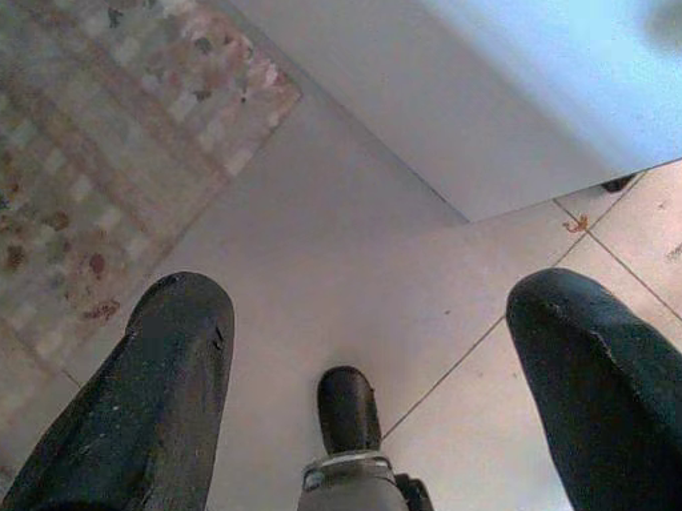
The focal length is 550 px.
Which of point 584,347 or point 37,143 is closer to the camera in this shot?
point 584,347

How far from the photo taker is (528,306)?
96 millimetres

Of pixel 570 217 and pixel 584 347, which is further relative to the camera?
pixel 570 217

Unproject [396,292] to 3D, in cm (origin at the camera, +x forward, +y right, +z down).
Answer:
(64.5, 6.5, 4.3)

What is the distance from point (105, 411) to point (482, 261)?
0.609 metres

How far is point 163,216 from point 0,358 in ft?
0.902

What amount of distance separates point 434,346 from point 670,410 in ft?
1.947

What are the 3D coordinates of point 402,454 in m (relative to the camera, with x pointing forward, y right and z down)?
(0.651, 0.074, 0.239)

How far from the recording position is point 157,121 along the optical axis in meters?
0.656

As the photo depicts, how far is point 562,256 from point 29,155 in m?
0.650

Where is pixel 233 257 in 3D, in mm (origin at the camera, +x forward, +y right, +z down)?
(659, -130, 2)

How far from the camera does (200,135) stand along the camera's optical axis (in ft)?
2.147

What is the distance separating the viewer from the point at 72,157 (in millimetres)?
662

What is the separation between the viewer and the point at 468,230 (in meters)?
0.640

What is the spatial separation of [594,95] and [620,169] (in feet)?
0.182

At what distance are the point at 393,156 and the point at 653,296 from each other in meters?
0.345

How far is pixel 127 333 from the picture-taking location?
0.078 metres

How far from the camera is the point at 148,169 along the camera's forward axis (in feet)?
2.162

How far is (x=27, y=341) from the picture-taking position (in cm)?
67.1

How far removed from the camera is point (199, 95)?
652 millimetres
